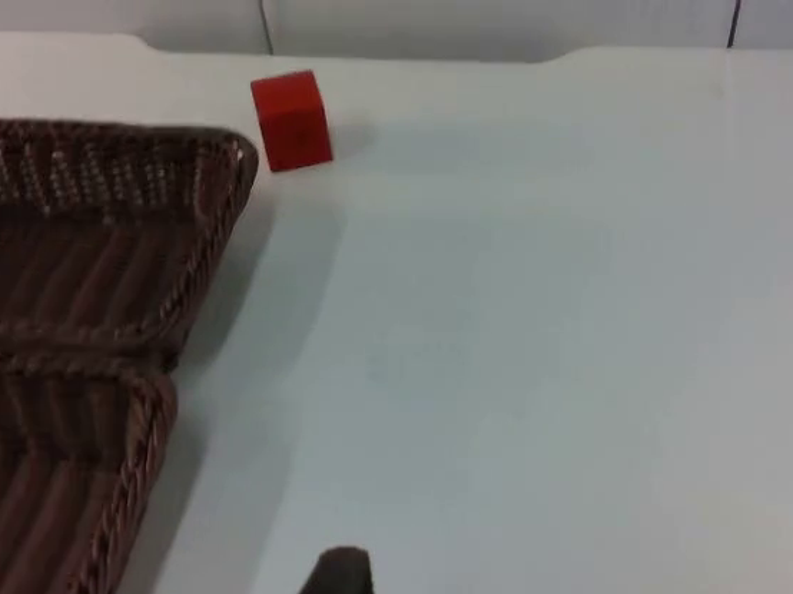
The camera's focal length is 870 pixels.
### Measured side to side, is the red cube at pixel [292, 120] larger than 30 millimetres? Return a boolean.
True

